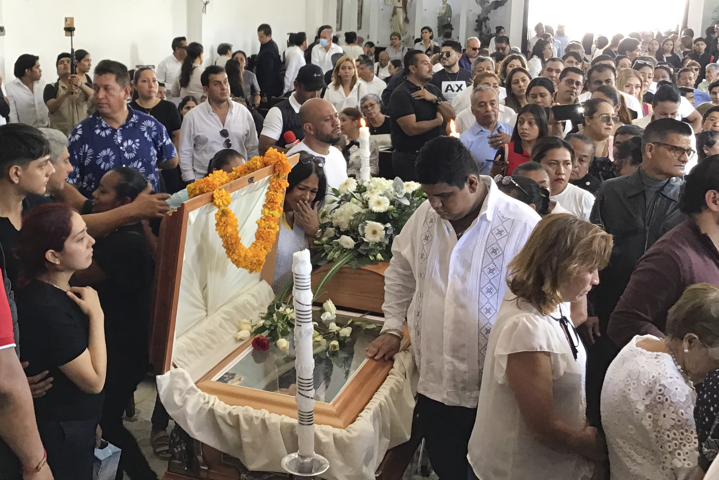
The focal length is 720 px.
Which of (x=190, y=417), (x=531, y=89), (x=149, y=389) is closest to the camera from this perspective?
(x=190, y=417)

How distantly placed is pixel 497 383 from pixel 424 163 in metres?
0.75

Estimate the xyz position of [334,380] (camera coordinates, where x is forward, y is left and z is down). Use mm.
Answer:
(2487, 87, 486)

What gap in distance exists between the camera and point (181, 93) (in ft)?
26.7

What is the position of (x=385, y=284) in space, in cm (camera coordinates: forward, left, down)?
(276, -10, 17)

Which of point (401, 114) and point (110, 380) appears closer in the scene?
point (110, 380)

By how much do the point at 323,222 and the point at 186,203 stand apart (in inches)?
45.2

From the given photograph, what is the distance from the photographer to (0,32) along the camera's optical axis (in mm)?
7351

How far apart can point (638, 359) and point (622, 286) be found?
51.7 inches

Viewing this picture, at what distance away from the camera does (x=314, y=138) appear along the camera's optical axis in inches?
162

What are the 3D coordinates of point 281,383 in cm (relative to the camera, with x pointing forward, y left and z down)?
(247, 27, 49)

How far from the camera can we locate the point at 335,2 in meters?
17.2

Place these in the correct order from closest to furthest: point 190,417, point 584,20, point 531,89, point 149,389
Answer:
point 190,417 < point 149,389 < point 531,89 < point 584,20

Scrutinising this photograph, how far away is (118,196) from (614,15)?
1713 cm

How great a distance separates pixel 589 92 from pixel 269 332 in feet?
14.0

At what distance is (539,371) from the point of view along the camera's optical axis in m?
1.90

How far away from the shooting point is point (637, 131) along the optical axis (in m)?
4.09

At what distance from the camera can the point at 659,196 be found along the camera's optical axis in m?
3.10

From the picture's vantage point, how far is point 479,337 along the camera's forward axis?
2.38 metres

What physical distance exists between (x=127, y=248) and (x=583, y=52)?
33.7ft

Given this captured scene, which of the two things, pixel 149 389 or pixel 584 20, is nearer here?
pixel 149 389

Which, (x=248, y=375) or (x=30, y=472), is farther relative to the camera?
(x=248, y=375)

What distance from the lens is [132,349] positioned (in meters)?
3.01
